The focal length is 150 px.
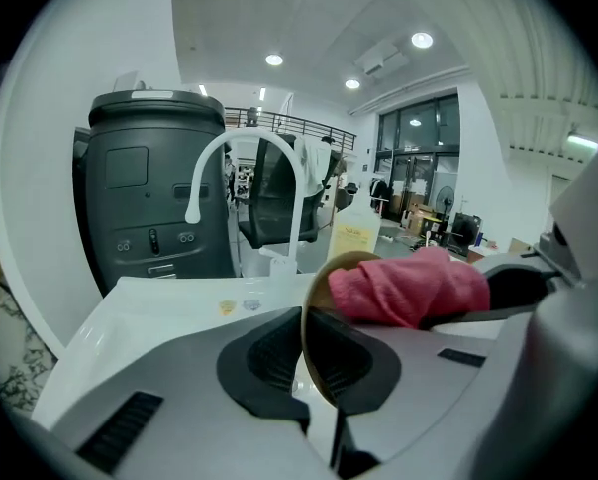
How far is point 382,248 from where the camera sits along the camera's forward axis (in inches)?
107.09

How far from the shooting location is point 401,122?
425.6 centimetres

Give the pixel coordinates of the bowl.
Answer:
(324, 285)

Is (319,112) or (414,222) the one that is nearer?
(414,222)

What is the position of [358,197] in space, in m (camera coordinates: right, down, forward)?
(0.125, -0.088, 0.295)

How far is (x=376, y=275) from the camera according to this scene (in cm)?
7.7

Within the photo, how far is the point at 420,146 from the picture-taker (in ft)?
12.740

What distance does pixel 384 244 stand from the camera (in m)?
2.928

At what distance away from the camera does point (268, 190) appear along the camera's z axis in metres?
0.805

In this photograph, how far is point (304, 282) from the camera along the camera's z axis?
1.346ft

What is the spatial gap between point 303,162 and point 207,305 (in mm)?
703

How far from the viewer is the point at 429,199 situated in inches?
159.36

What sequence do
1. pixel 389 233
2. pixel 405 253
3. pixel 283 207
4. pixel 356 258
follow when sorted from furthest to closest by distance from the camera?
1. pixel 389 233
2. pixel 405 253
3. pixel 283 207
4. pixel 356 258

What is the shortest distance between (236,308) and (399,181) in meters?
6.543

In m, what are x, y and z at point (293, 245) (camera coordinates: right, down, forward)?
(-0.011, 0.011, 0.301)

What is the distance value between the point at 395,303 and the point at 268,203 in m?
0.854

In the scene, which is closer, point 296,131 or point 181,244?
point 181,244

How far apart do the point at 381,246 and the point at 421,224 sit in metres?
2.068
